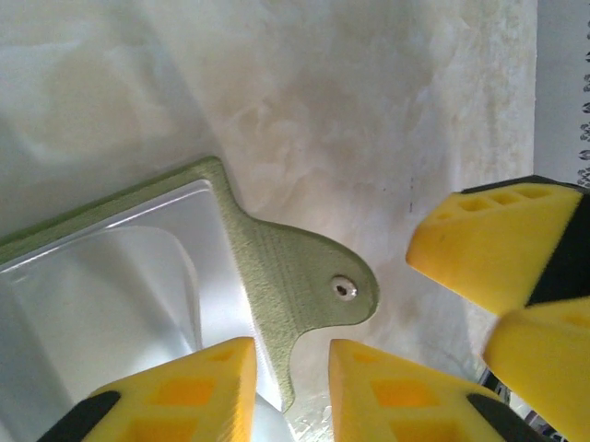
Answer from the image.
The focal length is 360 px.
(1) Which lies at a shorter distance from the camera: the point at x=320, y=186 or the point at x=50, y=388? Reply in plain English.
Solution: Between the point at x=320, y=186 and the point at x=50, y=388, the one more in the foreground is the point at x=50, y=388.
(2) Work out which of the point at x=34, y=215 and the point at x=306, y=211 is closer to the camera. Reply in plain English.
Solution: Weighing the point at x=34, y=215 against the point at x=306, y=211 for camera distance, the nearer is the point at x=34, y=215.
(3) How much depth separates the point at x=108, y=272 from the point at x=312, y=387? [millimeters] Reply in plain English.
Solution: The range offset of the point at x=312, y=387 beyond the point at x=108, y=272 is 69 mm.
